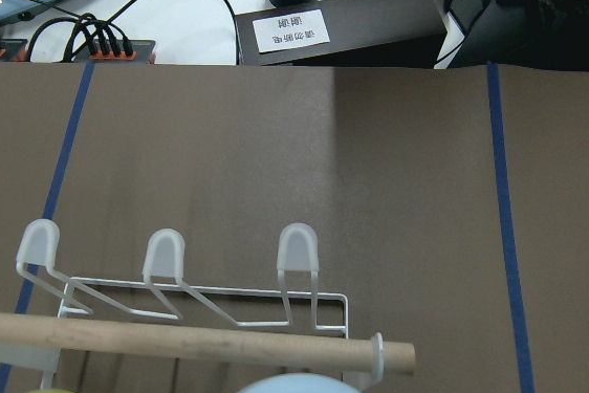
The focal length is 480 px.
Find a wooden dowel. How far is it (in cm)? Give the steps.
Position in the image: (153, 340)
Edges: (144, 354), (147, 324)
Span in the image = √((147 - 144)² + (354 - 324)²) = 30 px
Physical span ≈ 1.3 cm
Depth = focal length × physical span / span in the image = 480 × 1.3 / 30 = 20.8 cm
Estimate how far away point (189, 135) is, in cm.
46.0
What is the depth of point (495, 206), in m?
0.41
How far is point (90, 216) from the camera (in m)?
0.43
